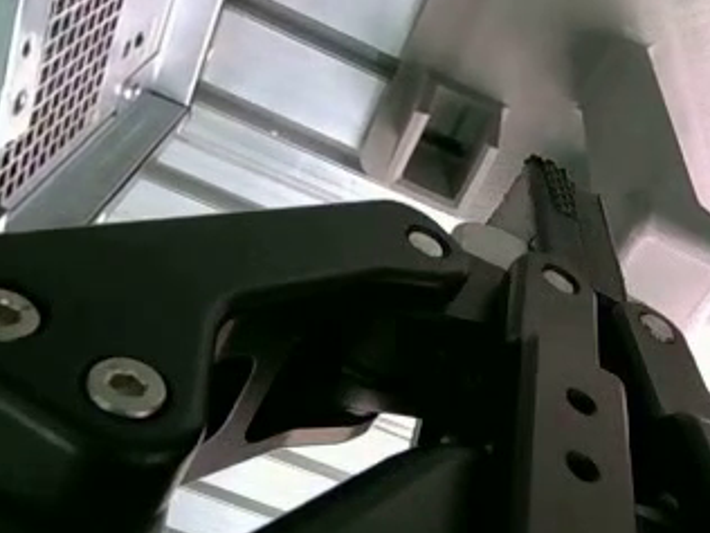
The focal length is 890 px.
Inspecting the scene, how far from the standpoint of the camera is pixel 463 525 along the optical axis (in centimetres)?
8.2

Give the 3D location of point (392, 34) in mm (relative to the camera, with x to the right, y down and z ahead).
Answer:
(14, -83, 321)

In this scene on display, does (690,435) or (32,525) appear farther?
(690,435)

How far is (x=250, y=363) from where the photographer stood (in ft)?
0.347

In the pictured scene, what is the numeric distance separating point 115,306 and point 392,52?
0.829 ft

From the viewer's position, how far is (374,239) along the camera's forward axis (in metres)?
0.118

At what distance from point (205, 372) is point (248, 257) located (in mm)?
21

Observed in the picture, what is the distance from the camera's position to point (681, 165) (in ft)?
0.699

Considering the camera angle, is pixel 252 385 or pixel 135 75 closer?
pixel 252 385

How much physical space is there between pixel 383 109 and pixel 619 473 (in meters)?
0.260

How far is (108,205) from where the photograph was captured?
0.924 feet

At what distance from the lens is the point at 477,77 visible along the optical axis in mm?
319

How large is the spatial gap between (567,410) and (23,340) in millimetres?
52

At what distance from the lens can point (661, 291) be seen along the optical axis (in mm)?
191

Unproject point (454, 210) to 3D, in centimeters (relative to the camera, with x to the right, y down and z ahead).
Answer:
(3.4, -1.9, 30.2)

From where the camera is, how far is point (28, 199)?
25.6cm

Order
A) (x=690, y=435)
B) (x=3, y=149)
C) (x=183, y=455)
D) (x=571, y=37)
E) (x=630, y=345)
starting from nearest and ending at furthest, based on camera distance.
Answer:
(x=183, y=455), (x=690, y=435), (x=630, y=345), (x=3, y=149), (x=571, y=37)

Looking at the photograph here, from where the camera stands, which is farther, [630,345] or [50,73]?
[50,73]

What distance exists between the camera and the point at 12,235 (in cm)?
9.2

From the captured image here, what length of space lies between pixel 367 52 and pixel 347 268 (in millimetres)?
232

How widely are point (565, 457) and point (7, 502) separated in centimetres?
5.0

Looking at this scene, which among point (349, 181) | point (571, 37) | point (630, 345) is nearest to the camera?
point (630, 345)

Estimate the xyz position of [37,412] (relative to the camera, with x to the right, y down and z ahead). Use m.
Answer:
(-0.025, 0.012, 0.074)
